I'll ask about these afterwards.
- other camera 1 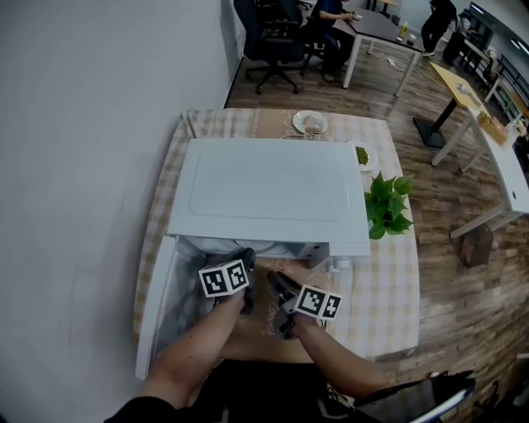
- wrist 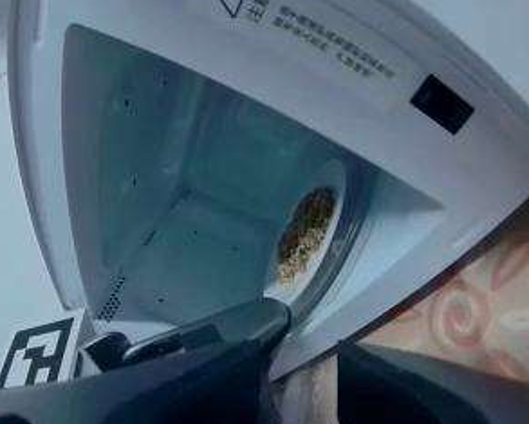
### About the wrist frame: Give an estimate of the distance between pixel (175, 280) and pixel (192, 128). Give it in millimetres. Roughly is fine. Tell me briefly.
Around 204 mm, point to point.

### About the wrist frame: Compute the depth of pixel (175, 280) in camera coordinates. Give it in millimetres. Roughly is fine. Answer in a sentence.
It's 339 mm away.

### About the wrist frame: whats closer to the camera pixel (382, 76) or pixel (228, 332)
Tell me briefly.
Pixel (382, 76), by the look of it.

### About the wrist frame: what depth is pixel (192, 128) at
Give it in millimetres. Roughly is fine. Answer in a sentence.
Its depth is about 368 mm.

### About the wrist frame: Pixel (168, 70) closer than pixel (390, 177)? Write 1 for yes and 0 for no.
0

